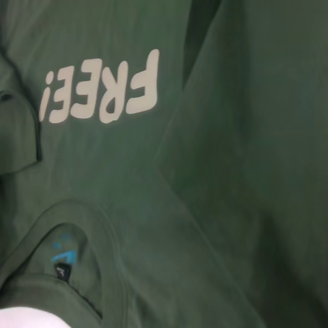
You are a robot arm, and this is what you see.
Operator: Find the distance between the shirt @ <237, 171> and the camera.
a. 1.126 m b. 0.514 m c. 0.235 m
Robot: c. 0.235 m
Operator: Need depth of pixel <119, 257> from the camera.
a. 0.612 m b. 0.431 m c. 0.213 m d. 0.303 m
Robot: d. 0.303 m
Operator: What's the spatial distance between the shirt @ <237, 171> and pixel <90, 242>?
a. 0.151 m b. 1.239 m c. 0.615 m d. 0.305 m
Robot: a. 0.151 m
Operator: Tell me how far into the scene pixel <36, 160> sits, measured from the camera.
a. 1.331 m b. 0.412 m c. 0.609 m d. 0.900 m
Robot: b. 0.412 m
